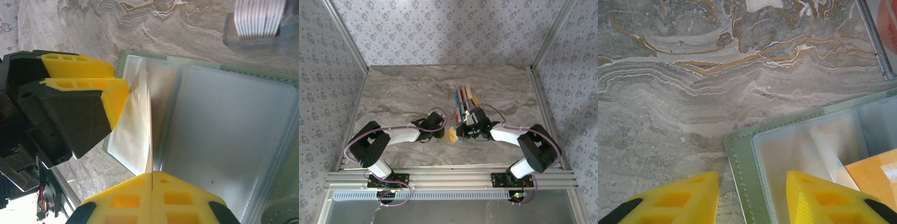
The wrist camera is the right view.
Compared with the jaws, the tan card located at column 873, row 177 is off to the right.
